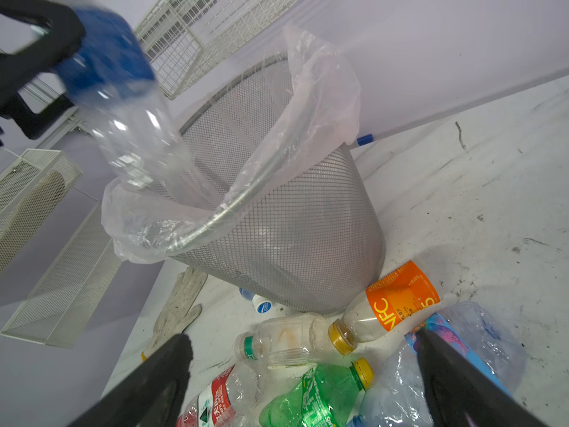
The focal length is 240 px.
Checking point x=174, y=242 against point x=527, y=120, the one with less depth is point x=174, y=242.
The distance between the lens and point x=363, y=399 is 10.9 inches.
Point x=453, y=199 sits 14.0 inches from the camera.
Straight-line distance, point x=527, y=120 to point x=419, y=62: 7.6 inches.
